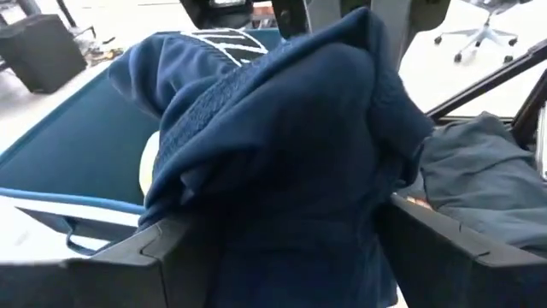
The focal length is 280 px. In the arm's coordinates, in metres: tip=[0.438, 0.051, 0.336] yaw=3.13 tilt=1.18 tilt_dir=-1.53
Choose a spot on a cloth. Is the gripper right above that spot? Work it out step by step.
Cloth: at (291, 171)
Going straight down, the gripper lands at: (301, 204)
Error right in the image ≈ -0.002 m
Error up in the image ≈ -0.007 m, ignoring height (the point only appears above the landing spot because of the viewpoint)
Image right, in the arm's axes = (cos(yaw), sin(yaw)) = (cos(3.13), sin(3.13)) = (-1.000, 0.012)
Image up, in the arm's axes = (-sin(yaw), cos(yaw)) = (-0.012, -1.000)
Move = error right * image right + error up * image up = -0.002 * (-1.000, 0.012) + (-0.007) * (-0.012, -1.000) = (0.002, 0.007) m
Target = tip + move = (0.438, 0.051) + (0.002, 0.007) = (0.440, 0.058) m
Length of the move = sqrt(0.002^2 + 0.007^2) = 0.007 m
Lined up (within 0.02 m)? 0.007 < 0.02, so yes
